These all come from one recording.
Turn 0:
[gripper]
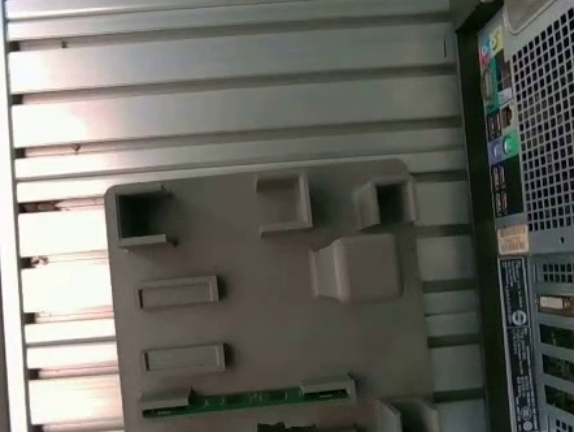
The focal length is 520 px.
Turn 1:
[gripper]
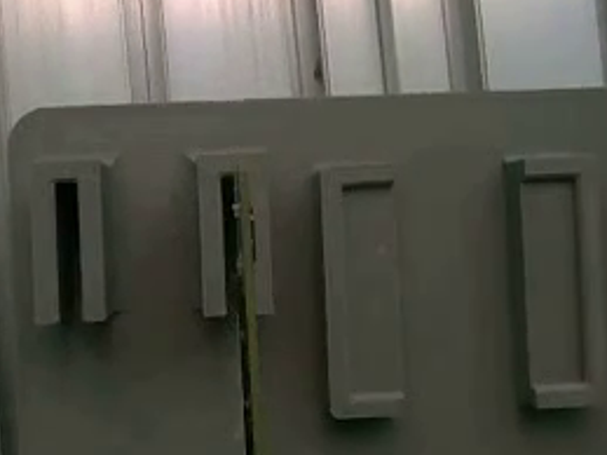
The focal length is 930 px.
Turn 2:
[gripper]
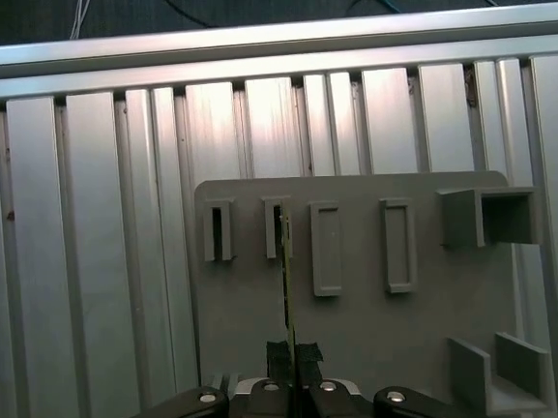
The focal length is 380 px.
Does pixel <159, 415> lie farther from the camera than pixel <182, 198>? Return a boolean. False
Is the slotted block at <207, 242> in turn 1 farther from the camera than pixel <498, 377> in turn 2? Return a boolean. False
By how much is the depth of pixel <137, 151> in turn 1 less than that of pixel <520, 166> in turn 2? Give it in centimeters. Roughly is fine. 5
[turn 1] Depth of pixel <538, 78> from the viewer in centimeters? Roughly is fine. 24
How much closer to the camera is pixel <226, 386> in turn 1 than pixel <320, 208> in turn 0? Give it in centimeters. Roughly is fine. 15
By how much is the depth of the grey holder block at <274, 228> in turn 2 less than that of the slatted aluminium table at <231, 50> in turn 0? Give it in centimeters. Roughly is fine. 14
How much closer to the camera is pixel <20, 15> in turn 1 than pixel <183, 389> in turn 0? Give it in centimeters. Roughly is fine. 12
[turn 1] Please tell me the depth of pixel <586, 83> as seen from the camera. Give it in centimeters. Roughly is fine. 24
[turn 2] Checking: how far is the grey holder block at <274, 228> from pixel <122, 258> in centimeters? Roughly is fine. 10
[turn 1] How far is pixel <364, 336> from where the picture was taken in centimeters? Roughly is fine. 22
